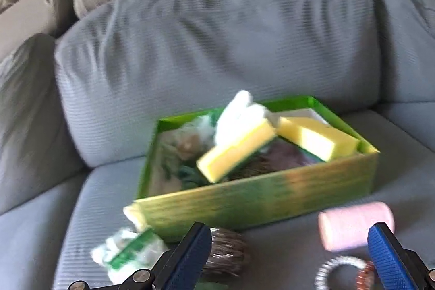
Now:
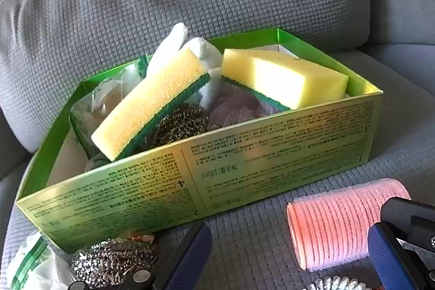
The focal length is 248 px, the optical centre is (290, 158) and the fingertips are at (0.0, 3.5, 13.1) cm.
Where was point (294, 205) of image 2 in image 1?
[323, 217]
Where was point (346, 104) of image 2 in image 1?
[356, 159]
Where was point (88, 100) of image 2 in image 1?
[172, 137]
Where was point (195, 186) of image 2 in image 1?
[264, 203]
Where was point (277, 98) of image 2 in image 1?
[315, 153]
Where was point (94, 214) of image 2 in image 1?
[195, 215]
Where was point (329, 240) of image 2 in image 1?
[344, 237]
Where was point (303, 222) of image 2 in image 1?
[328, 227]
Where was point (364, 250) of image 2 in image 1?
[364, 242]
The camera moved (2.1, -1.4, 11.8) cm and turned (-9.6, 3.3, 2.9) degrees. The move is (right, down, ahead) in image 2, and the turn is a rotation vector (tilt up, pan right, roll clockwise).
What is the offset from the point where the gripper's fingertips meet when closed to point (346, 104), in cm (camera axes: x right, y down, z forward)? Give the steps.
Match in image 1: (356, 159)
Lens distortion: too large to triangulate
Depth ≈ 15.0 cm
Right of the camera ≈ 3.5 cm
Down from the camera ≈ -3.4 cm
From the fingertips = (right, down, depth) − fingertips = (3.5, -3.4, 15.0) − (0.0, 3.5, 13.1) = (3.5, -6.9, 1.9) cm
Between the fingers? no
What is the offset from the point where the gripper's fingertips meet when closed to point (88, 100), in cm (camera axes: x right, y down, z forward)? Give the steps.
Match in image 1: (172, 137)
Lens distortion: too large to triangulate
Depth ≈ 18.8 cm
Right of the camera ≈ -21.0 cm
Down from the camera ≈ -6.1 cm
From the fingertips = (right, down, depth) − fingertips = (-21.0, -6.1, 18.8) − (0.0, 3.5, 13.1) = (-21.0, -9.6, 5.7) cm
Between the fingers? no
